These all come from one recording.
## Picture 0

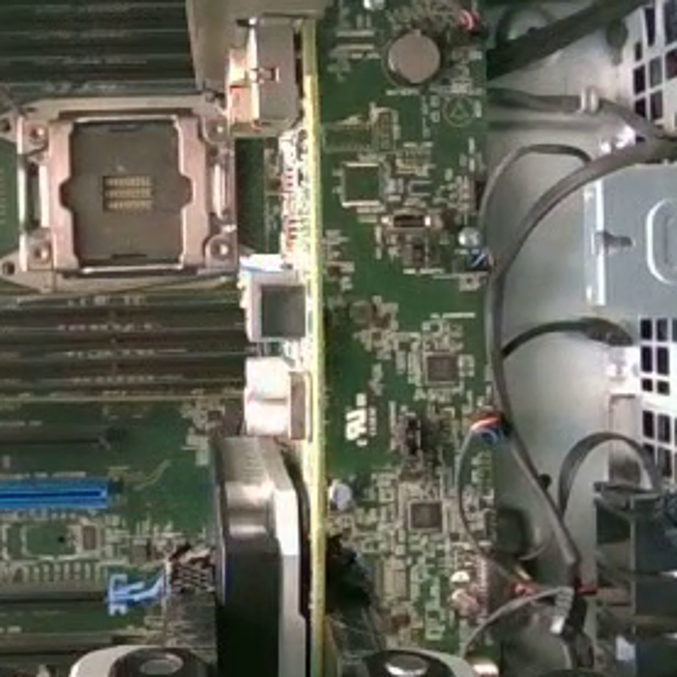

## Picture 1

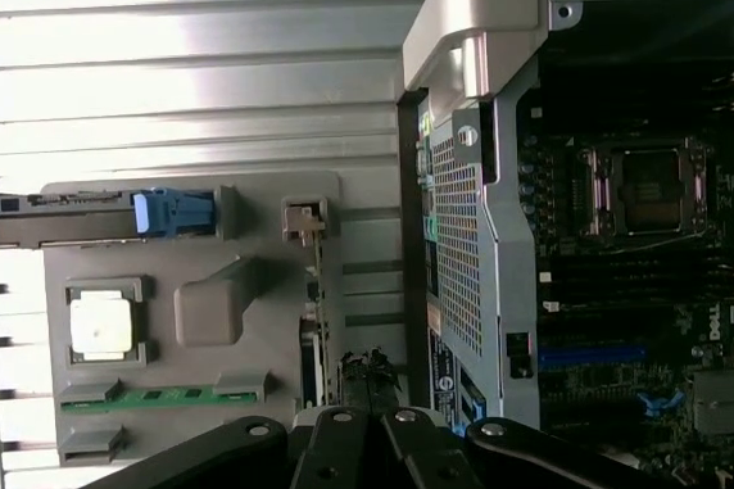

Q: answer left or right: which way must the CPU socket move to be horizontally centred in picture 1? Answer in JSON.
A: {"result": "left"}
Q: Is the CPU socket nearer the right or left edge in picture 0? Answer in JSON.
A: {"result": "left"}
